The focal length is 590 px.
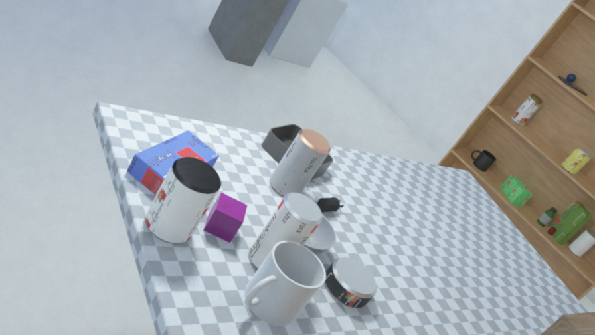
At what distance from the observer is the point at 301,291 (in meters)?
0.800

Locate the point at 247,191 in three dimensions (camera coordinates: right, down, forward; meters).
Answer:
(-0.089, 0.042, 1.054)

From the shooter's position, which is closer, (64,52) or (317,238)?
(317,238)

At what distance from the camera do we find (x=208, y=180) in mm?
825

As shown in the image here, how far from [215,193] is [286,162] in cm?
27.2

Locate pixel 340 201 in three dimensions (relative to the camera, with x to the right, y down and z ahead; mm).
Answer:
(84, 66, 1163)

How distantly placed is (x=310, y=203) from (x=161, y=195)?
0.220 meters

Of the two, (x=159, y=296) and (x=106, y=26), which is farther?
(x=106, y=26)

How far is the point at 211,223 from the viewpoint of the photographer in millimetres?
905

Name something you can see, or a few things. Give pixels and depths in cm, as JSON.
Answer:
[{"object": "box", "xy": [164, 155], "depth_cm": 94.3}, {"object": "can", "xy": [350, 282], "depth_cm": 94.2}]

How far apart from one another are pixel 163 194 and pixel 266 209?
258mm

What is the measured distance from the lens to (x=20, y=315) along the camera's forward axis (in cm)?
140.3

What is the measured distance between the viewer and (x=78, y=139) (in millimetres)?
1998

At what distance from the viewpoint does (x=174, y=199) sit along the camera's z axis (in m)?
0.811

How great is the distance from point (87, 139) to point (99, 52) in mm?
629

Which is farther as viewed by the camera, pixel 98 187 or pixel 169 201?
pixel 98 187

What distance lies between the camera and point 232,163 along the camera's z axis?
1096 mm

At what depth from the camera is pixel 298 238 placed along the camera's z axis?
869 mm
